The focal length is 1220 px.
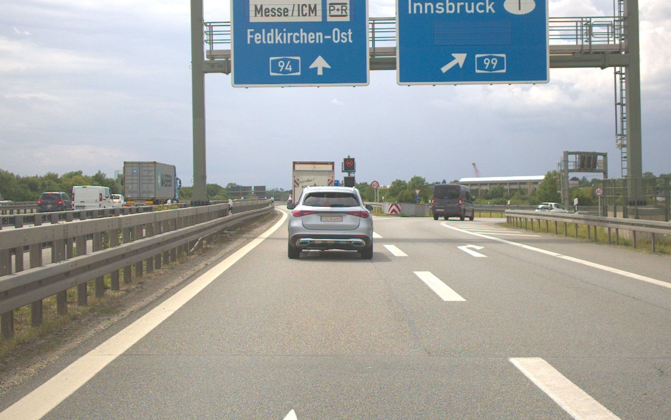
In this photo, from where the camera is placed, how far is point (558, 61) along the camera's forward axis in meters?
42.1

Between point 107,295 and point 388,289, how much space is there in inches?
168

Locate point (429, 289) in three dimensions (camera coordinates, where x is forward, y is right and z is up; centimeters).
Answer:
(1882, 146, -123)

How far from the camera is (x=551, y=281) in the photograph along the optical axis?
810 inches

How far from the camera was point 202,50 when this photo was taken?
4212 cm

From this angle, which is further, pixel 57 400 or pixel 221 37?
pixel 221 37

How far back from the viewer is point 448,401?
8.72 metres

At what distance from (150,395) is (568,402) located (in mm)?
3012

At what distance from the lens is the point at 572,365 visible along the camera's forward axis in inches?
420

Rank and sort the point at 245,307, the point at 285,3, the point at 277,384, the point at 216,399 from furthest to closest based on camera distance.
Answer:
the point at 285,3
the point at 245,307
the point at 277,384
the point at 216,399

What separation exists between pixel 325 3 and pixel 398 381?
33569mm

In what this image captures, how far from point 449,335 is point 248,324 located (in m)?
2.41

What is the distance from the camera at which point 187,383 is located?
31.4ft

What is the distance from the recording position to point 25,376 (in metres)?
10.1

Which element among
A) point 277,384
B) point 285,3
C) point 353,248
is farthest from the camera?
point 285,3

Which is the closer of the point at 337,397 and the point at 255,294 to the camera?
the point at 337,397

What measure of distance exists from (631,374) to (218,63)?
33.6 metres

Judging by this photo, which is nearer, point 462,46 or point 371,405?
point 371,405

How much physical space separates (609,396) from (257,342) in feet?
13.9

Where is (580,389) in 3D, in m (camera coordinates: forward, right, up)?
(9.27, 1.86, -1.36)

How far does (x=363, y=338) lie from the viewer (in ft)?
41.2

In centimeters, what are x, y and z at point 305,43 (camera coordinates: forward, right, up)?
(4200, -102, 569)

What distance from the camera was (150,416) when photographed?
8.03 m
